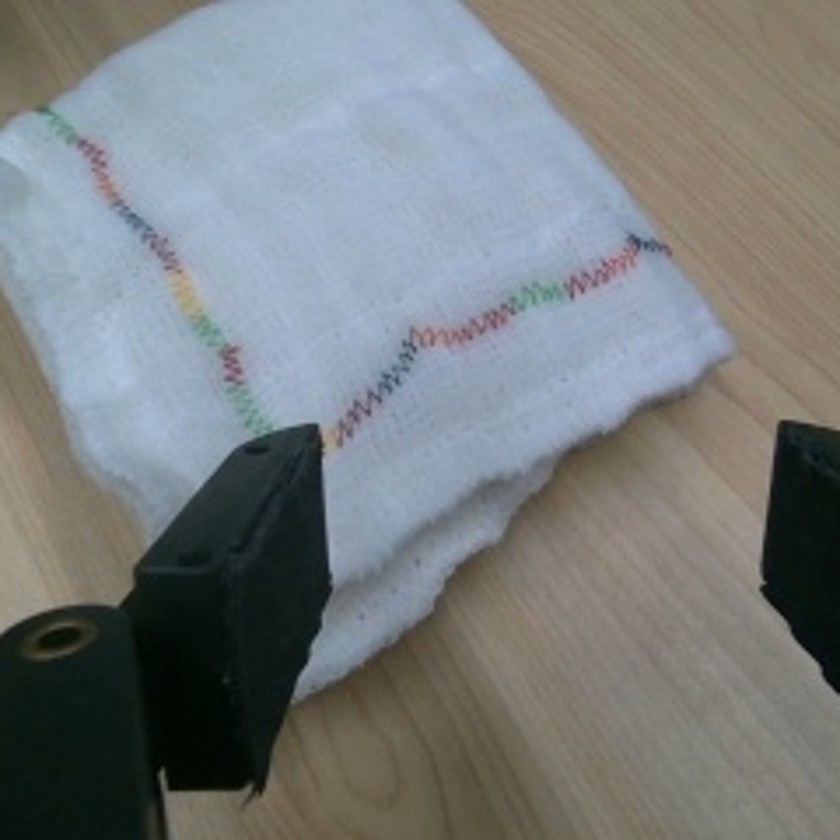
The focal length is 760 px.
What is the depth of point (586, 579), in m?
0.161
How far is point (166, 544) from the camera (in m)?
0.071
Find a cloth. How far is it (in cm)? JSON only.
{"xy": [337, 278], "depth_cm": 15.6}
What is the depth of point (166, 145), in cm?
16.8
